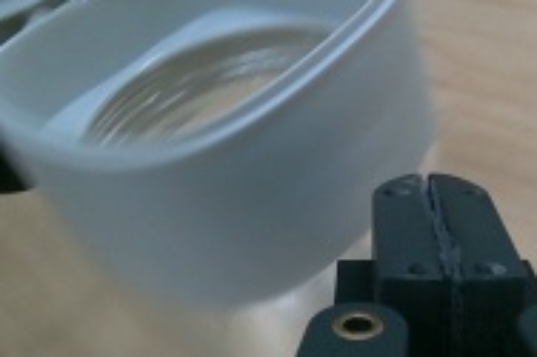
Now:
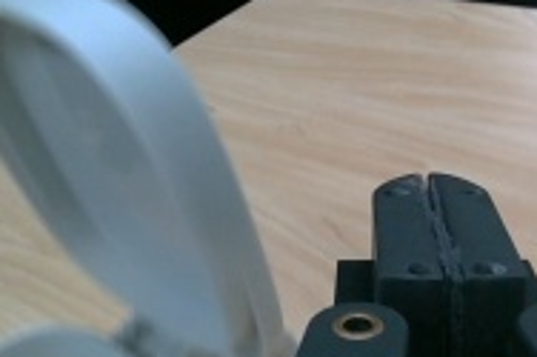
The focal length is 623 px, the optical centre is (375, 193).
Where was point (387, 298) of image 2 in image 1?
on the gripper
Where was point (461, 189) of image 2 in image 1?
on the gripper
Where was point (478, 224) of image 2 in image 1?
on the gripper
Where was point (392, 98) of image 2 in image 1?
out of view
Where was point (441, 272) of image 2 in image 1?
on the gripper
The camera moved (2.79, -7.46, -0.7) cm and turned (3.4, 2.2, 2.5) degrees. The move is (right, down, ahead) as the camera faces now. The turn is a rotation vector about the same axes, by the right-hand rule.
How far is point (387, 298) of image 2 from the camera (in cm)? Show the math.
In image 1: it moves with the camera, so can't triangulate
Depth: about 8.0 cm
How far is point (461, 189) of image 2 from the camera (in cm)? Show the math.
In image 1: it moves with the camera, so can't triangulate
Depth: about 11.2 cm
